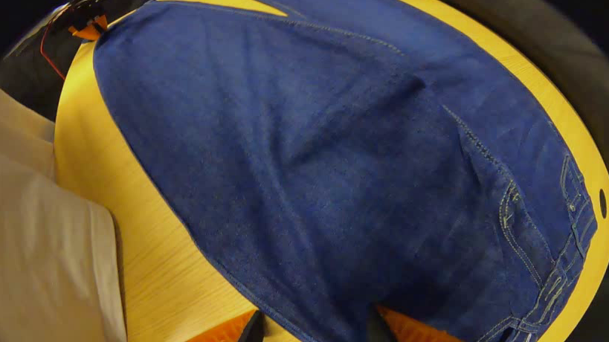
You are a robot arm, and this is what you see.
Estimate depth: the point at (196, 236). (in mm) Just the number.
128
In terms of distance from the camera, does the point at (397, 309) exceed the point at (217, 81)? (Y/N)
N
Depth difference? the point at (197, 122) vs. the point at (311, 332). (in mm) Just the number.
45
